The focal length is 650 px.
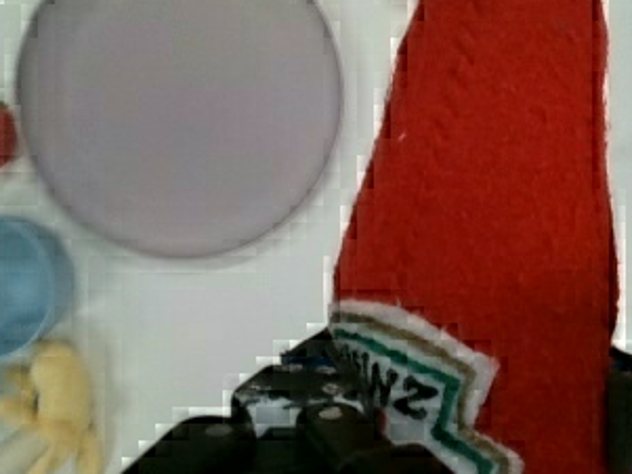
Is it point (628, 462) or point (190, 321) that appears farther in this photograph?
point (190, 321)

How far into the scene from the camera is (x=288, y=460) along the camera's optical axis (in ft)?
0.336

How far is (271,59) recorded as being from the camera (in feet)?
1.614

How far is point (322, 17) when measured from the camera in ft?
1.613

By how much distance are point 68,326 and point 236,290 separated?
5.07 inches

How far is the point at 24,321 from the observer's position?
0.487 m

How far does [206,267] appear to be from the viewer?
493mm

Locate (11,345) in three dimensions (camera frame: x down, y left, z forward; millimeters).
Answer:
(78, 220, 474)

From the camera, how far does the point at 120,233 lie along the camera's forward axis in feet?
1.596

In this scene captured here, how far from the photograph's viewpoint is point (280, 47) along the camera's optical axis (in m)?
0.491

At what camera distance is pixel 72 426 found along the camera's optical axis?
47.8 centimetres

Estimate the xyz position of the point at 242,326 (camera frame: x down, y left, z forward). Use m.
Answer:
(0.068, 0.056, 0.495)

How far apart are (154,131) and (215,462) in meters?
0.428

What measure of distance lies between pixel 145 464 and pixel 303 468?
0.023m

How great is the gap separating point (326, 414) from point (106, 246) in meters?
0.419

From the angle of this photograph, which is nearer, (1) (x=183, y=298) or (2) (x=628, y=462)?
(2) (x=628, y=462)

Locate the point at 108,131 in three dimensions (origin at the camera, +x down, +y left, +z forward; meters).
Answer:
(-0.080, 0.156, 0.489)

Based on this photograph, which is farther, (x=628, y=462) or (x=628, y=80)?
(x=628, y=80)

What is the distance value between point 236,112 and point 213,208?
7.6cm

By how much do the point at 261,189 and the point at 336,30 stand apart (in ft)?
0.442

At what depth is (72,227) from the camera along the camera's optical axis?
496mm
